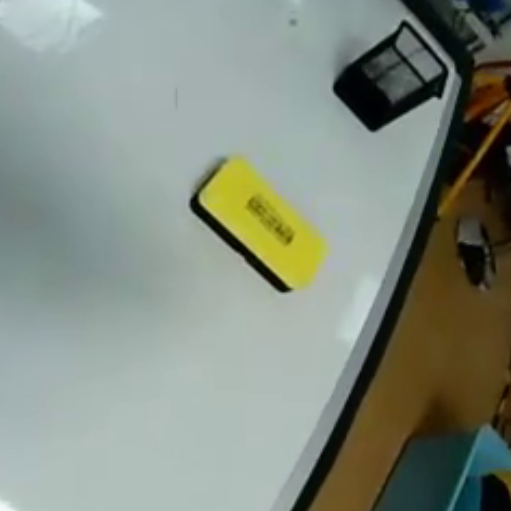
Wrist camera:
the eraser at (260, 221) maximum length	115 millimetres
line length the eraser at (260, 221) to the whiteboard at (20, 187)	177 millimetres
